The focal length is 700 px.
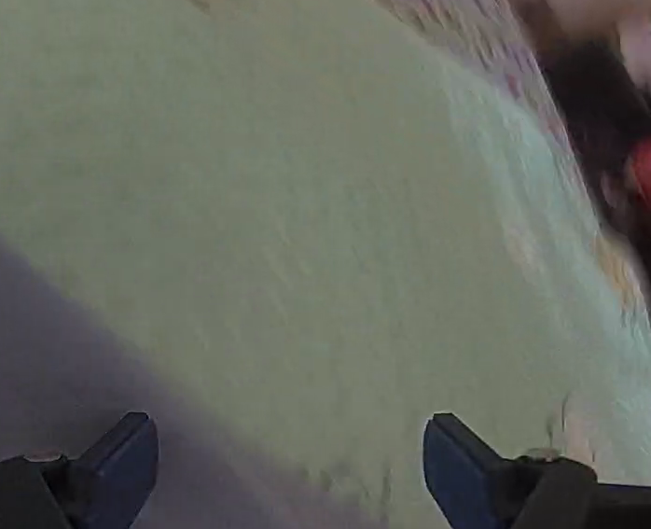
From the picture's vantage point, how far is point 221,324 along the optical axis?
227 mm

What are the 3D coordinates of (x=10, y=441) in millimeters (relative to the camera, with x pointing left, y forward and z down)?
(77, 156, 44)

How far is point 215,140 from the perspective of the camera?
271 millimetres

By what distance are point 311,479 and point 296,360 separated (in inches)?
1.71

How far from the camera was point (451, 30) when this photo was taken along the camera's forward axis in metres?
0.570

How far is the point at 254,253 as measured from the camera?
0.838 feet

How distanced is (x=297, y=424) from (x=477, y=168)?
271 mm

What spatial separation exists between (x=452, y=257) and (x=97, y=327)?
22.1cm

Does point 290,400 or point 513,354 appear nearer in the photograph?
point 290,400

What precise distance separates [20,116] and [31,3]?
57 mm

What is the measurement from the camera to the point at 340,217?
0.310 m

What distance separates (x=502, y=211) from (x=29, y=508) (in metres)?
0.398

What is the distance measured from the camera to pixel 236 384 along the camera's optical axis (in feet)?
0.723

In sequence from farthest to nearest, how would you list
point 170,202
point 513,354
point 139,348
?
point 513,354, point 170,202, point 139,348

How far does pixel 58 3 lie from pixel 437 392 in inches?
8.84

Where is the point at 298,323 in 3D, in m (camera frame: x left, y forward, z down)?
(0.010, 0.256, 0.021)

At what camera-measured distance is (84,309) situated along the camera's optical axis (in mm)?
191

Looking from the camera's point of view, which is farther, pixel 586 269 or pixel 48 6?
pixel 586 269

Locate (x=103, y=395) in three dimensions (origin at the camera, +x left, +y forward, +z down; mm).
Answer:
(61, 182, 36)

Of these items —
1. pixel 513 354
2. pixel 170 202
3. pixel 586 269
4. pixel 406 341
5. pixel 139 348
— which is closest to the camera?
pixel 139 348

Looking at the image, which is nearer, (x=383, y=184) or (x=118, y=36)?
(x=118, y=36)

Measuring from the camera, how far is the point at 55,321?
0.595ft

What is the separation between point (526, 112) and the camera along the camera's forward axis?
593 millimetres
